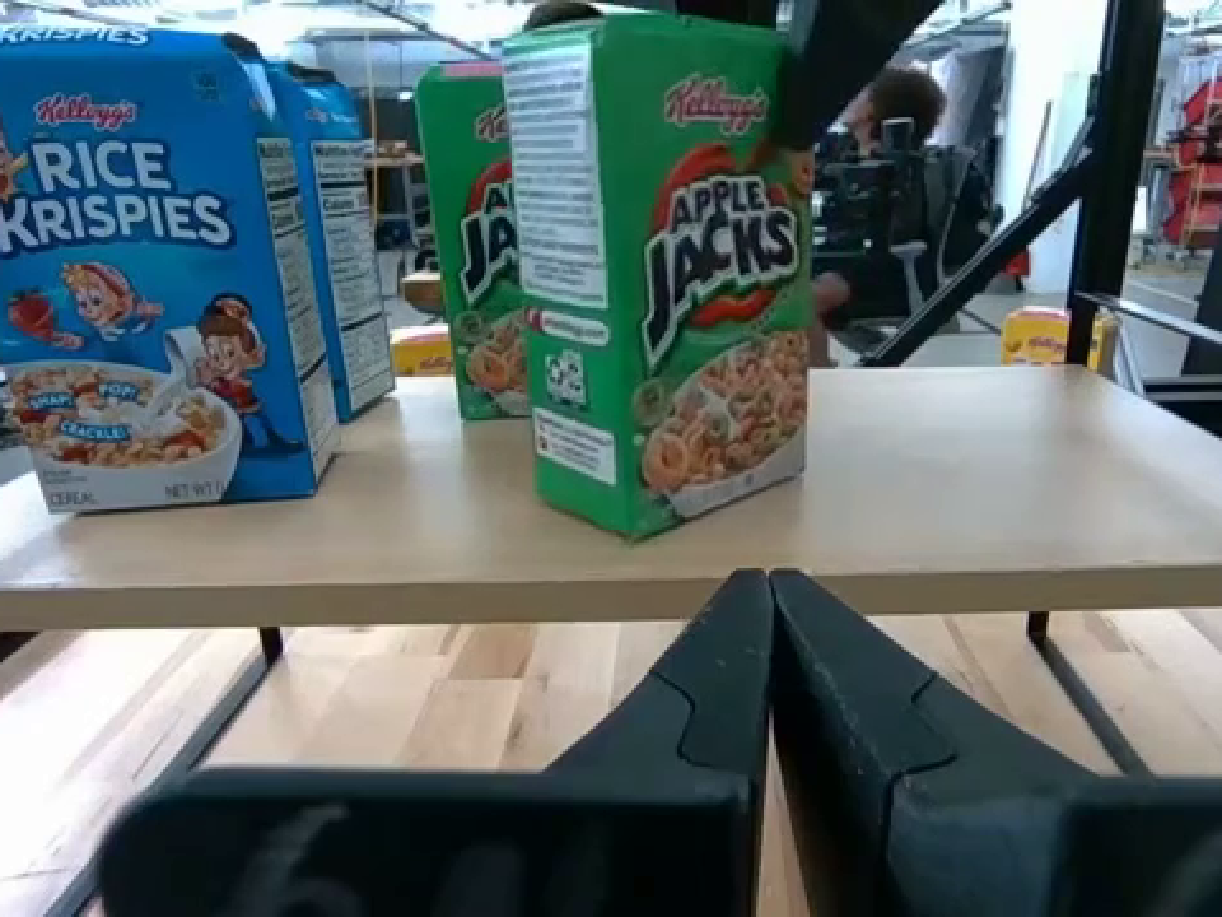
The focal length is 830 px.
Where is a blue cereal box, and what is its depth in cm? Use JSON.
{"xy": [314, 98], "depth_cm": 28.0}
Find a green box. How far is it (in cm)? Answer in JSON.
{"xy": [658, 194], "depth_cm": 19.6}
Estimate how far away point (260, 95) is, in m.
0.215
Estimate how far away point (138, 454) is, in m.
0.231
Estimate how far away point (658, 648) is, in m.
0.419
